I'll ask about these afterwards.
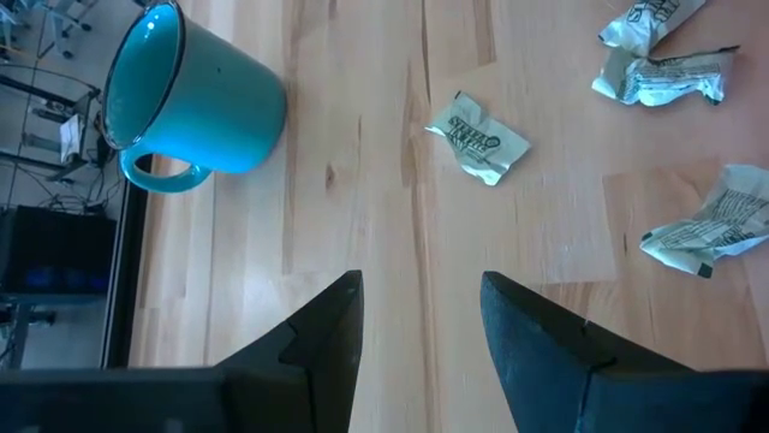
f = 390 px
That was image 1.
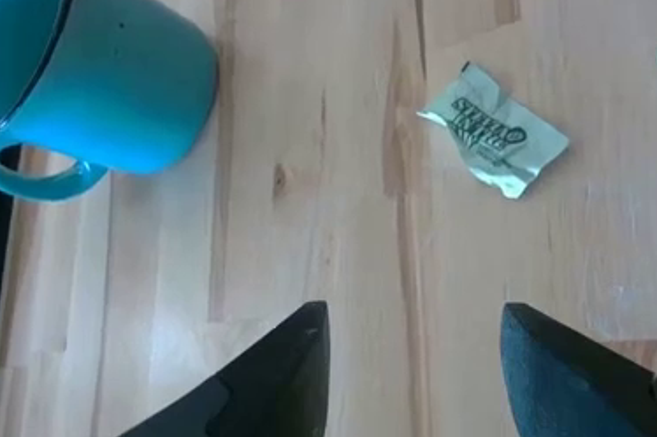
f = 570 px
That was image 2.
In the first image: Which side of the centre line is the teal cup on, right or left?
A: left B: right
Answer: A
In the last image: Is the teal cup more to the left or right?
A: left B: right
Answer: A
